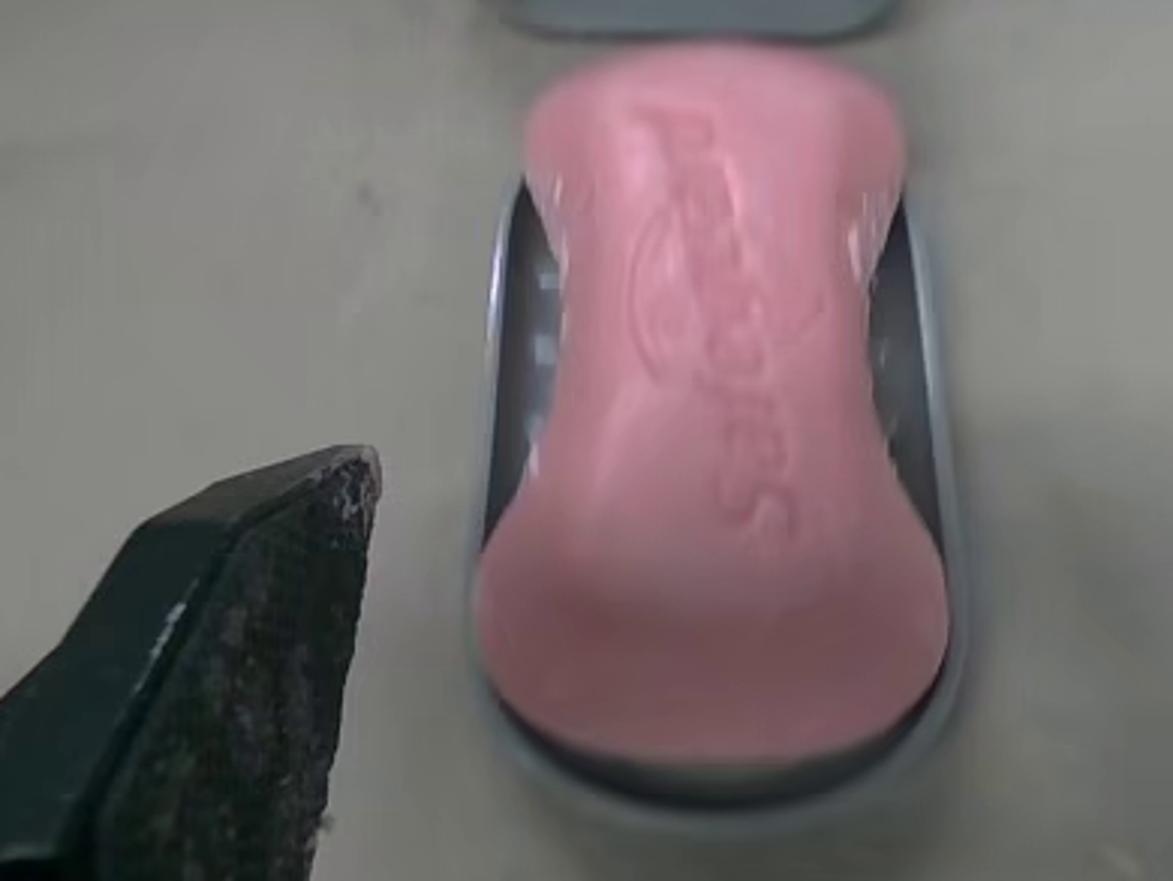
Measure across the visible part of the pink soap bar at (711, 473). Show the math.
Real size ≈ 8.0 cm
Edges: (711, 46), (711, 762)
Apparent size = 762 - 46 = 716 px
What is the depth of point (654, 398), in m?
0.12
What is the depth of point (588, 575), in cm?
11.0
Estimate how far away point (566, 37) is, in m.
0.19
